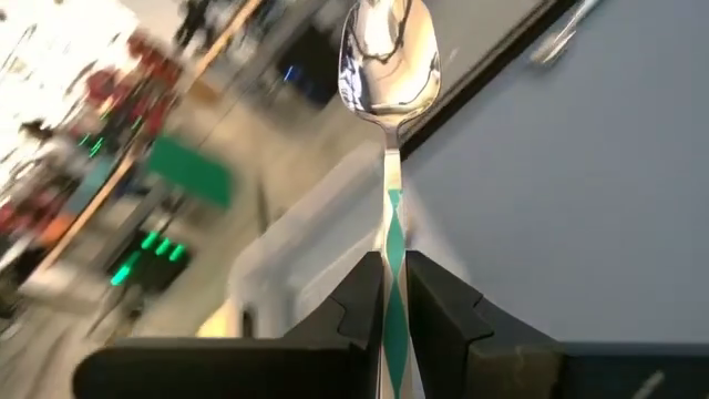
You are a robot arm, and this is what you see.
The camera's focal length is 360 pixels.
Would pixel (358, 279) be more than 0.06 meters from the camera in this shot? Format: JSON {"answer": true}
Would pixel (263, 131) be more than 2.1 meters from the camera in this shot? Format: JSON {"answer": true}
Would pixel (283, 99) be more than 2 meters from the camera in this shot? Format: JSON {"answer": true}
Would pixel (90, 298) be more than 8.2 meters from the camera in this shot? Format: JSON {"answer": false}
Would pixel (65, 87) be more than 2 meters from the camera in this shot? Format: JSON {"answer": true}
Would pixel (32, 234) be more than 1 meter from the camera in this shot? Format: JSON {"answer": true}
